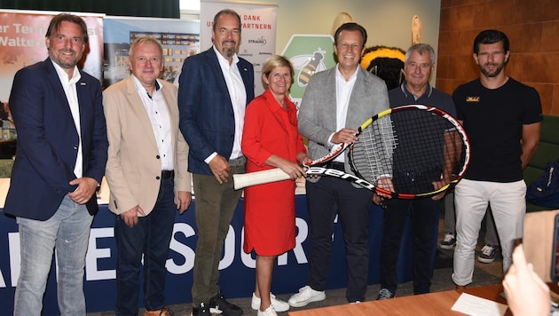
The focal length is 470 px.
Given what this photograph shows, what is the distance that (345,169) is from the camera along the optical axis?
2.78 meters

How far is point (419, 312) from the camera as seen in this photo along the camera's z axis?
62.7 inches

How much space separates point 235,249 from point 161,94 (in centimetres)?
117

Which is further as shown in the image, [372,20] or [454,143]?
[372,20]

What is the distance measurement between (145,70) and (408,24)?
580 cm

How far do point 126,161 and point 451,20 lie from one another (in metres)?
6.12

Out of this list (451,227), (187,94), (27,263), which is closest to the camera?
(27,263)

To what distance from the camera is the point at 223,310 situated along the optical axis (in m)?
3.04

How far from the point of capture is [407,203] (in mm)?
3031

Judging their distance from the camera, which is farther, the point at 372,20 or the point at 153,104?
the point at 372,20

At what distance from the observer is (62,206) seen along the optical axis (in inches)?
89.5

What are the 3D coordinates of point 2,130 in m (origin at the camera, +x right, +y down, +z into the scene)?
(-2.88, -0.29, 4.93)

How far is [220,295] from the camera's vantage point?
3.11 meters

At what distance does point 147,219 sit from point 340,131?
3.86 ft

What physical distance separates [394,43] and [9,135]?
5406mm

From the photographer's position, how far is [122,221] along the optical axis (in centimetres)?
259

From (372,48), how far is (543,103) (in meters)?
2.04

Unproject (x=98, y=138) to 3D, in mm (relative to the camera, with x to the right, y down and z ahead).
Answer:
(-923, -102, 2416)

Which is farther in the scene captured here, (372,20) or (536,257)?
(372,20)

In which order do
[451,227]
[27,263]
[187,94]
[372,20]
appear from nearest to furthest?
[27,263]
[187,94]
[451,227]
[372,20]

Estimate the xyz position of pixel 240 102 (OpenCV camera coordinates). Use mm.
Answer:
(-233, -327, 2797)

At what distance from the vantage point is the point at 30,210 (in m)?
2.16

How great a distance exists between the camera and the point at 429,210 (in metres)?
3.02
